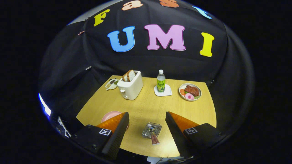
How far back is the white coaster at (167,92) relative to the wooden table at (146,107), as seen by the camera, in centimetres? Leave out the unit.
8.5
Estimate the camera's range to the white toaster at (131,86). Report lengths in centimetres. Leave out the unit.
47.7
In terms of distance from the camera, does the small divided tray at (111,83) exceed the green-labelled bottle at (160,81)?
yes
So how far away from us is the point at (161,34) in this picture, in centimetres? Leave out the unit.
44.6
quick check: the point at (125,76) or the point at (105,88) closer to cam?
point at (125,76)
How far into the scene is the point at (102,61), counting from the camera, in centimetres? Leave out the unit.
79.2
